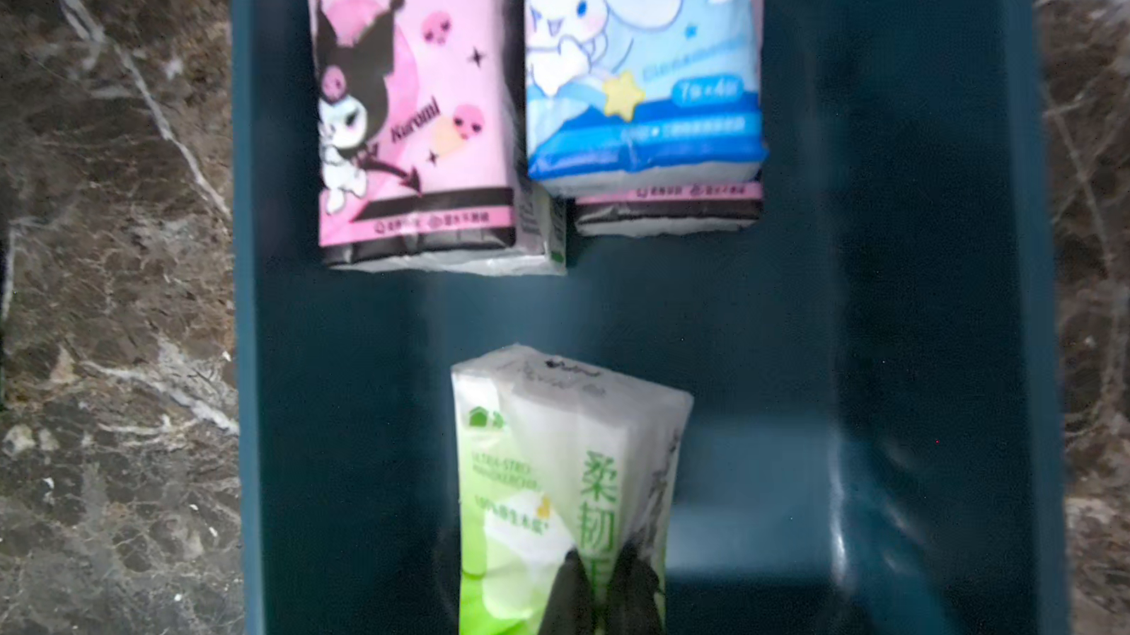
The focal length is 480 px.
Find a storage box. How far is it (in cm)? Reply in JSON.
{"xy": [852, 329], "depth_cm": 14.7}
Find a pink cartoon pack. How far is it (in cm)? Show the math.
Pixel: (428, 199)
Endpoints: (317, 92), (522, 82)
Apparent size = √((522 - 317)² + (92 - 82)²) = 205 px
Actual size ≈ 5.0 cm
Depth = focal length × actual size / apparent size = 480 × 5.0 / 205 = 11.7 cm
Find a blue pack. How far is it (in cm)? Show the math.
Pixel: (640, 40)
Endpoints: (525, 34), (753, 26)
Apparent size = √((753 - 525)² + (34 - 26)²) = 228 px
Actual size ≈ 4.9 cm
Depth = focal length × actual size / apparent size = 480 × 4.9 / 228 = 10.3 cm
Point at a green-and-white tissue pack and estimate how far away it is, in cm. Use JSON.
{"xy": [569, 432], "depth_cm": 9.1}
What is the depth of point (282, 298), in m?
0.116
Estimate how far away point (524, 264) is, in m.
0.138
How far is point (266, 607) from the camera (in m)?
0.109
